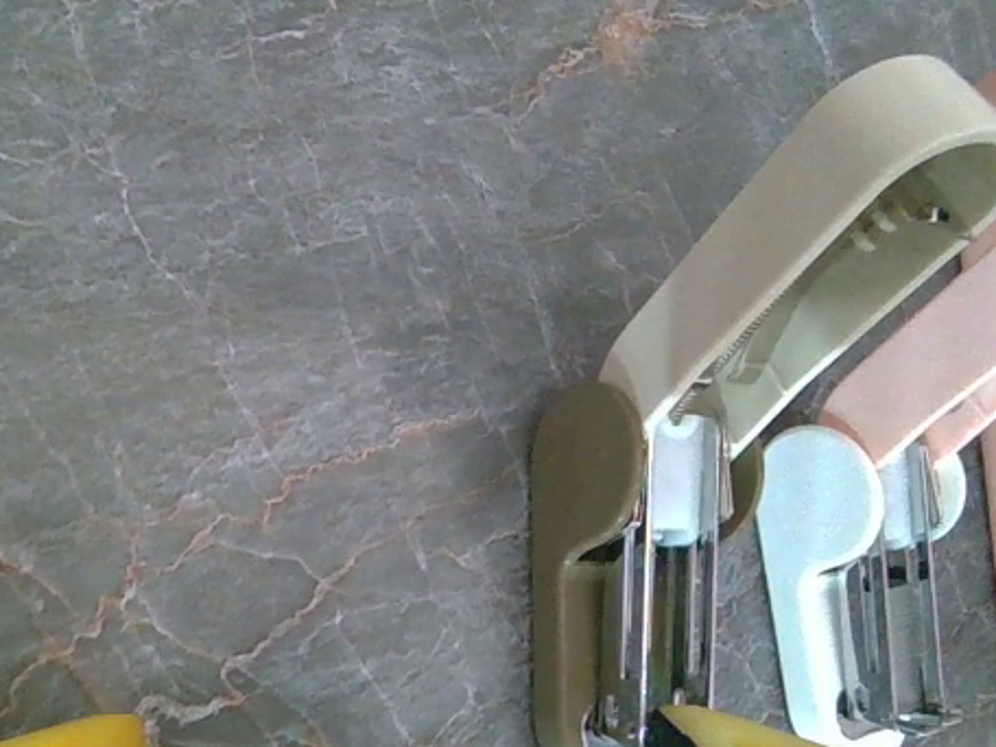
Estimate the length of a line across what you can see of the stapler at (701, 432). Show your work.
True size ~ 10.4 cm
Endpoints: (535, 713), (924, 58)
Size in pixels = sqrt((924 - 535)**2 + (713 - 58)**2) = 762 px
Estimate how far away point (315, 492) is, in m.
0.129
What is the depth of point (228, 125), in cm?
13.1
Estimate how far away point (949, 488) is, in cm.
15.8
